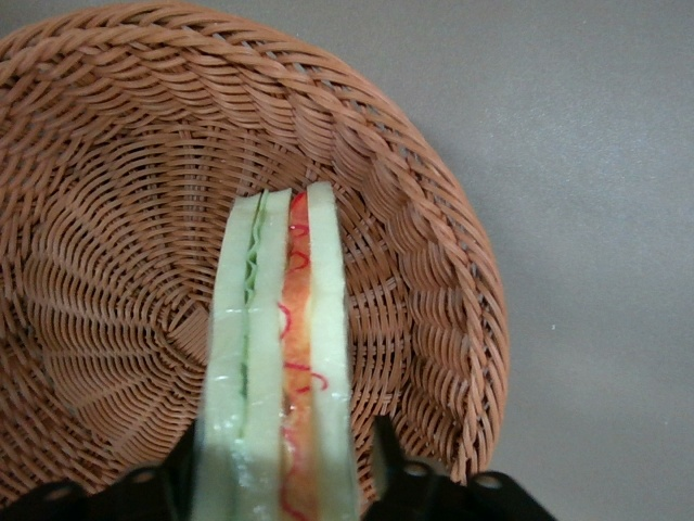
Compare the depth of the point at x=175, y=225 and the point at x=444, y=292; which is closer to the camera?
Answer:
point at x=444, y=292
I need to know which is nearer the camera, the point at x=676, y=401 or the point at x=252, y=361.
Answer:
point at x=252, y=361
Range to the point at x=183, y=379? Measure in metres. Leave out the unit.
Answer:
0.231
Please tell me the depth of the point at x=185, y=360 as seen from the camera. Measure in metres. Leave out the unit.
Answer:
0.227
